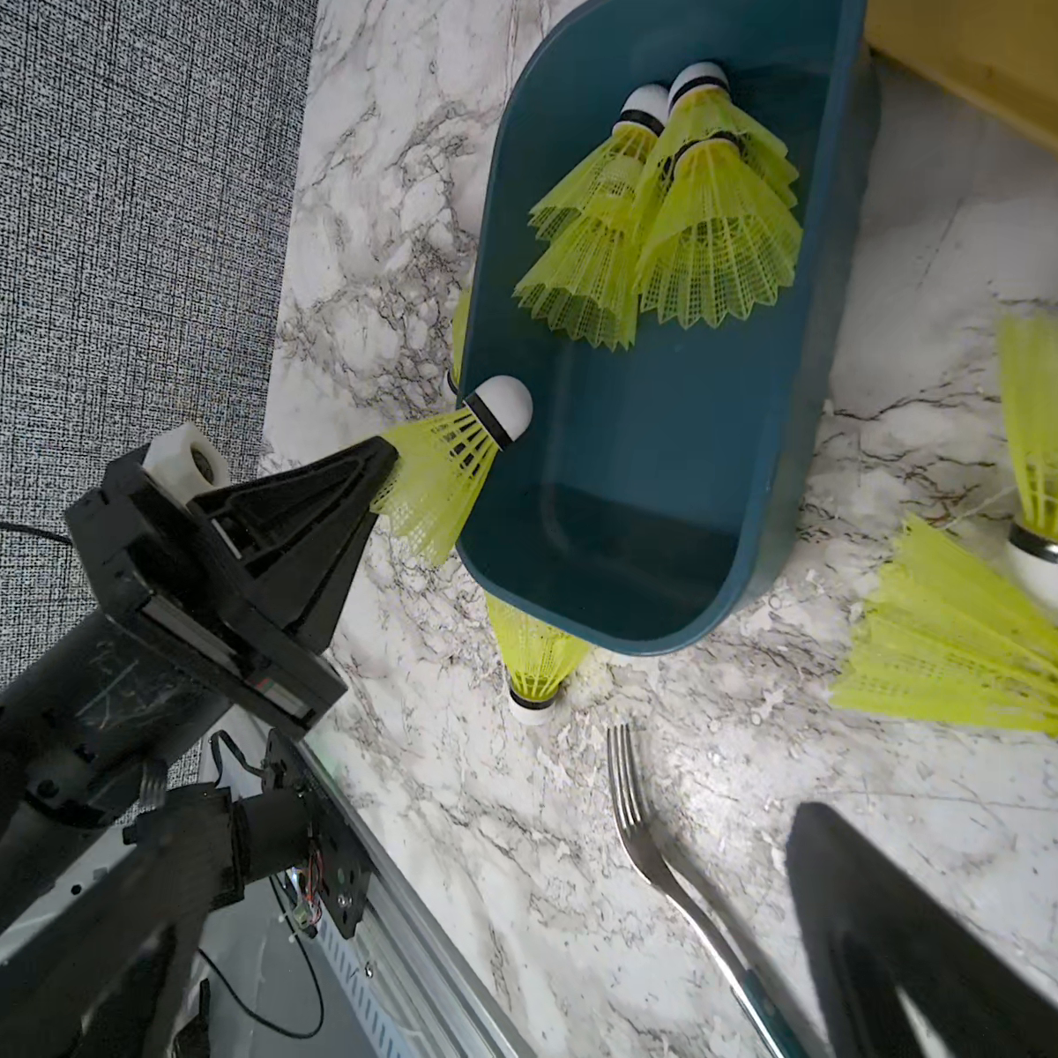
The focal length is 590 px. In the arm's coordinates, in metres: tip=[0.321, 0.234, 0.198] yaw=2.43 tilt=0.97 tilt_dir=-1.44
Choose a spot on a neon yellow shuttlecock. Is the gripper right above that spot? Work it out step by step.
Neon yellow shuttlecock: pixel (450, 446)
Spot straight below the gripper: (869, 704)
Offset right in the image ≈ -0.114 m
Offset up in the image ≈ 0.093 m
Image right, in the arm's axes = (cos(yaw), sin(yaw)) = (cos(2.43), sin(2.43)) = (-0.757, 0.653)
Image up, in the arm's axes = (-sin(yaw), cos(yaw)) = (-0.653, -0.757)
Move = offset right × image right + offset up × image up = -0.114 × (-0.757, 0.653) + 0.093 × (-0.653, -0.757) = (0.026, -0.145) m
Target = tip + move = (0.321, 0.234) + (0.026, -0.145) = (0.347, 0.089) m
Distance to move = √(0.026² + (-0.145)²) = 0.147 m
Lined up (within 0.02 m)? 0.147 ≥ 0.02, so no
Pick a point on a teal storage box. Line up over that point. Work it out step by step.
Teal storage box: pixel (637, 509)
Spot straight below the gripper: (869, 704)
Offset right in the image ≈ -0.096 m
Offset up in the image ≈ 0.077 m
Image right, in the arm's axes = (cos(yaw), sin(yaw)) = (cos(2.43), sin(2.43)) = (-0.757, 0.653)
Image up, in the arm's axes = (-sin(yaw), cos(yaw)) = (-0.653, -0.757)
Move = offset right × image right + offset up × image up = -0.096 × (-0.757, 0.653) + 0.077 × (-0.653, -0.757) = (0.022, -0.121) m
Target = tip + move = (0.321, 0.234) + (0.022, -0.121) = (0.343, 0.113) m
Distance to move = √(0.022² + (-0.121)²) = 0.123 m
Already lined up (within 0.02 m)? 0.123 ≥ 0.02, so no
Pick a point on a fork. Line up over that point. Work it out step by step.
Fork: pixel (749, 989)
Spot straight below the gripper: (869, 704)
Offset right in the image ≈ -0.047 m
Offset up in the image ≈ -0.109 m
Image right, in the arm's axes = (cos(yaw), sin(yaw)) = (cos(2.43), sin(2.43)) = (-0.757, 0.653)
Image up, in the arm's axes = (-sin(yaw), cos(yaw)) = (-0.653, -0.757)
Move = offset right × image right + offset up × image up = -0.047 × (-0.757, 0.653) + (-0.109) × (-0.653, -0.757) = (0.107, 0.052) m
Target = tip + move = (0.321, 0.234) + (0.107, 0.052) = (0.428, 0.286) m
Distance to move = √(0.107² + 0.052²) = 0.119 m
Already lined up (within 0.02 m)? 0.119 ≥ 0.02, so no
